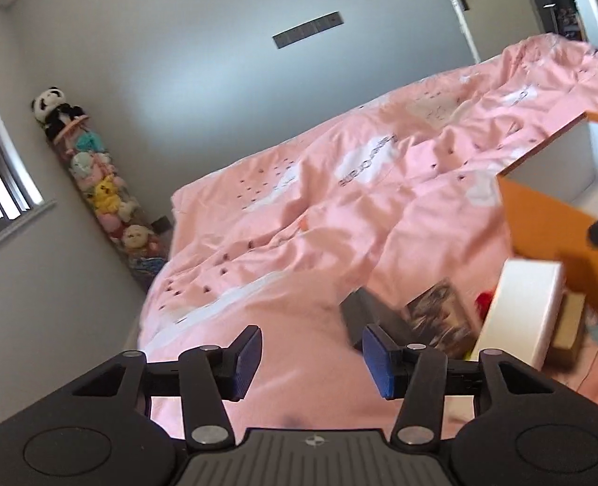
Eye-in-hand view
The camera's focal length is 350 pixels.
farther from camera: the spot at (355,54) or the pink duvet at (360,218)? -> The spot at (355,54)
I need to know which is nearer the camera, the spot at (362,203) or the spot at (65,140). -> The spot at (362,203)
I'd like the distance from the camera to the spot at (414,42). -> 1.86 m
